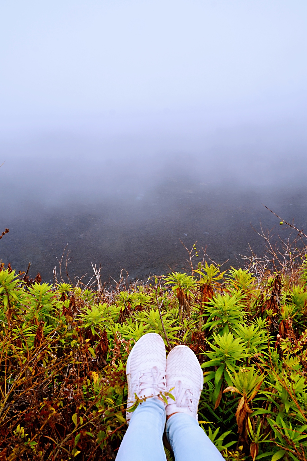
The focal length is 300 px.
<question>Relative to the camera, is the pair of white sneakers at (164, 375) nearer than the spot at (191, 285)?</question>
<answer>Yep</answer>
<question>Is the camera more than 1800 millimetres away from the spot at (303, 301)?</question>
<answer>Nope</answer>
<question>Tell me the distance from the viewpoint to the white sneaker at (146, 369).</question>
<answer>71.7 centimetres</answer>
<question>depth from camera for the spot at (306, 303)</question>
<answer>80.3 centimetres</answer>
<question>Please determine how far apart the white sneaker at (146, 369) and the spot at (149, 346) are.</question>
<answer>5.1 centimetres</answer>
